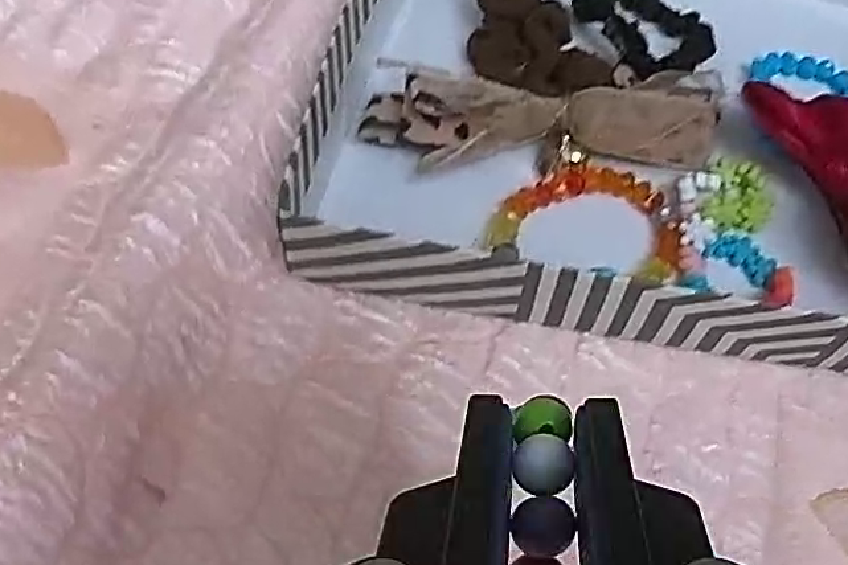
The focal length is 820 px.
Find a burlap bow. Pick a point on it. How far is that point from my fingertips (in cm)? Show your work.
Where the fingertips would meet: pixel (534, 446), depth: about 13.1 cm
Burlap bow: pixel (660, 122), depth: about 30.2 cm
Forward = object depth - fingertip depth = 30.2 - 13.1 = 17.1 cm
Right of the fingertips: about 4.7 cm
Down from the fingertips: about -7.6 cm
Total distance = sqrt(forward^2 + right^2 + down^2) = sqrt(17.1^2 + 4.7^2 + (-7.6)^2) = 19.3 cm
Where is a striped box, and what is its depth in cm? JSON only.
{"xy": [359, 258], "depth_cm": 25.0}
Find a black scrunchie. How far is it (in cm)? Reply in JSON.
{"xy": [601, 8], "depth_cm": 34.6}
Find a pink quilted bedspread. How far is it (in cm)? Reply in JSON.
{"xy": [197, 420], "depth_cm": 22.5}
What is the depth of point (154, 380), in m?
0.222
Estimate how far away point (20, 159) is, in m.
0.283
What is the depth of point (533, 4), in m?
0.330
